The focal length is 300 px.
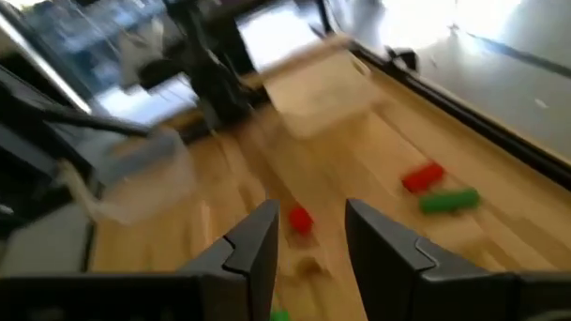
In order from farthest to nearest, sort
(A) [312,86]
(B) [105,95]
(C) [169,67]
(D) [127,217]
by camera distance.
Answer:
(B) [105,95], (C) [169,67], (A) [312,86], (D) [127,217]

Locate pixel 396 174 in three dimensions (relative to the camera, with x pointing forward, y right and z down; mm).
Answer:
(498, 181, 22)

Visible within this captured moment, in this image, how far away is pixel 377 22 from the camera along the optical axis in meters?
2.724

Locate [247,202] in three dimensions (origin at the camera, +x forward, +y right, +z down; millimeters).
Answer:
(560, -69, 76)

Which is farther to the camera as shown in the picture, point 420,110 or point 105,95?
point 105,95

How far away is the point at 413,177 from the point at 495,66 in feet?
6.147

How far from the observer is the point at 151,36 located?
126.3cm

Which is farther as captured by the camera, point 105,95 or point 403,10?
point 105,95

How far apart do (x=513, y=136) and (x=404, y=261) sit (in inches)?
20.04

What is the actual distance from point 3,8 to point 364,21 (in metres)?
3.231

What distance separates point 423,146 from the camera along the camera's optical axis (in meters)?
0.517

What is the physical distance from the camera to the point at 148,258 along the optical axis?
541 mm

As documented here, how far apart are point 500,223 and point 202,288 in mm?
462

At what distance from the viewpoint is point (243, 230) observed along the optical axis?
7.9 cm

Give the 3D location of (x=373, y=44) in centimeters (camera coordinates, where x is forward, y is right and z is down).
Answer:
(247.2, 72.0, -94.7)

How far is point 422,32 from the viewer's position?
2.374 meters

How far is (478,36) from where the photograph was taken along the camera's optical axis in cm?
211.7

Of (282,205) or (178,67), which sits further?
(178,67)

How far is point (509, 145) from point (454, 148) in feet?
0.243

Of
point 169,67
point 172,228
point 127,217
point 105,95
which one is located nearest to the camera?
point 172,228

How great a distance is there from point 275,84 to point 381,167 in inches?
11.63

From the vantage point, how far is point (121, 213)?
603mm

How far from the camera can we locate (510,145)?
452 millimetres
